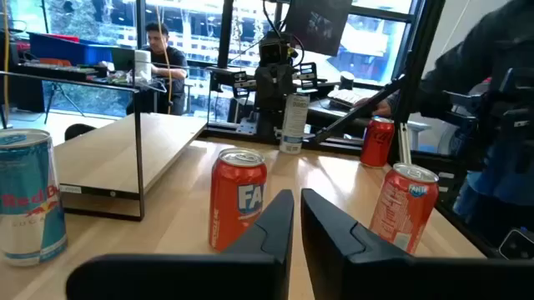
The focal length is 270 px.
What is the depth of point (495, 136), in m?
0.728
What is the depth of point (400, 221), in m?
0.333
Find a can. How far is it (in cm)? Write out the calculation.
Pixel: (32, 217)
Edge pixels: (33, 130), (33, 264)
Size in pixels = 264 - 130 = 134 px
Real size ≈ 13.9 cm
Distance = focal length · real size / size in pixels = 270 · 13.9 / 134 = 28.0 cm
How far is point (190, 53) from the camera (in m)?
3.222
